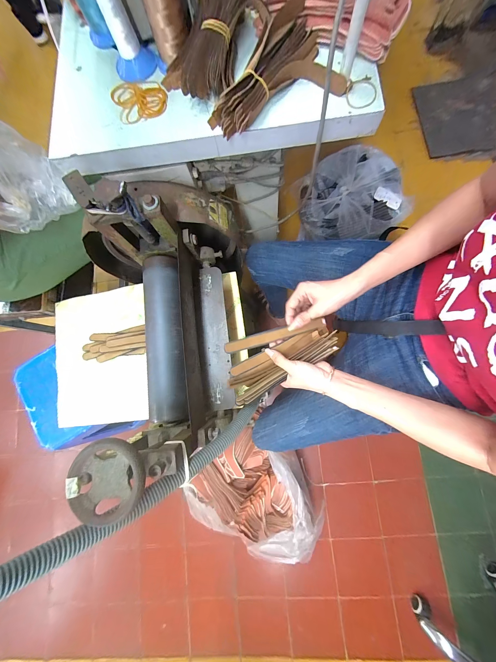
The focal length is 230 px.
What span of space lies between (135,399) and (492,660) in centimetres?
136.7

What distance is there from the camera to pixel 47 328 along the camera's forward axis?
876 millimetres

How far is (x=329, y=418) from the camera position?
466mm

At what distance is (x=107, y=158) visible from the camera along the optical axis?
37.8cm

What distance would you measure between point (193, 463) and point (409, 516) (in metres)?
1.104

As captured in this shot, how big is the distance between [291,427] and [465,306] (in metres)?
0.383

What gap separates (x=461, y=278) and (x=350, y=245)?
0.275 metres

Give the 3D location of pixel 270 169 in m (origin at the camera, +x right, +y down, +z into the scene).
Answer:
(0.052, -0.376, 0.537)

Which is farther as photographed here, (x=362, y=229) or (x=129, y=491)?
(x=362, y=229)

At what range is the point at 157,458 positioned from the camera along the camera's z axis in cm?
28.5

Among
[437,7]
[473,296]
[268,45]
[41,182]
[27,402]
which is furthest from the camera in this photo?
[437,7]

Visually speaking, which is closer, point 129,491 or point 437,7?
point 129,491

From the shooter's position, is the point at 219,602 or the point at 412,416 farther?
the point at 219,602

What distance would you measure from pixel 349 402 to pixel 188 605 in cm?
116.0

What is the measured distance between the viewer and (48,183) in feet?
1.457

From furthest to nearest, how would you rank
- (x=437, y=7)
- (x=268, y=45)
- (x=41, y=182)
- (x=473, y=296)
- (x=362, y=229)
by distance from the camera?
(x=437, y=7) > (x=362, y=229) > (x=41, y=182) > (x=268, y=45) > (x=473, y=296)

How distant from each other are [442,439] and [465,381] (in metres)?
0.090

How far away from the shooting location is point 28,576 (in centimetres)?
19.1

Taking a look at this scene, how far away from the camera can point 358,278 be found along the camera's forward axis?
367mm

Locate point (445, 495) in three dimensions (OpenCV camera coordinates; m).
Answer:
(0.820, 0.684, 0.959)

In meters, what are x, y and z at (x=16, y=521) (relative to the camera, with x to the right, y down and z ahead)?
(-0.938, 0.774, 0.936)

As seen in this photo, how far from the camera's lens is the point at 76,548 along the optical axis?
221 millimetres

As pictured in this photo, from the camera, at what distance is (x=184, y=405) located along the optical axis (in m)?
0.397
